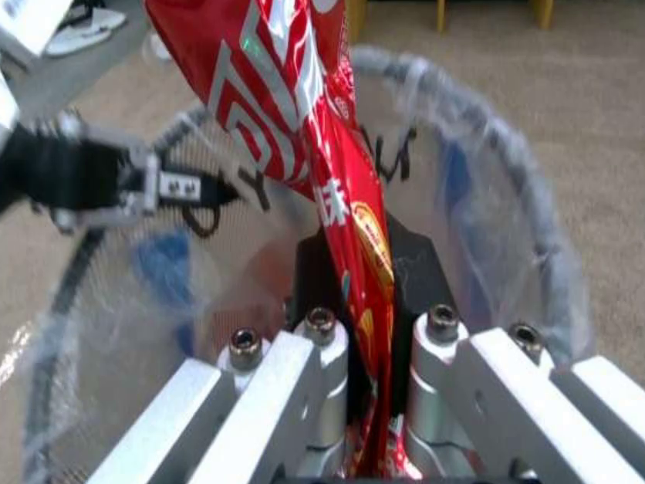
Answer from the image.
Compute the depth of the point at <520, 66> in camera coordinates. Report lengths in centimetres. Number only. 111.7
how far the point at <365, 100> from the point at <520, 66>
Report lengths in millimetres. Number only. 1117
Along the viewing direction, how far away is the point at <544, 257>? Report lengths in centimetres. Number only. 14.8
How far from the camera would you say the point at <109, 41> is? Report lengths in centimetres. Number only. 166.0
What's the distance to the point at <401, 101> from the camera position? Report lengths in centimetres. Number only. 20.7
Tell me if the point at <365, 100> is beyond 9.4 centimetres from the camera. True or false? true
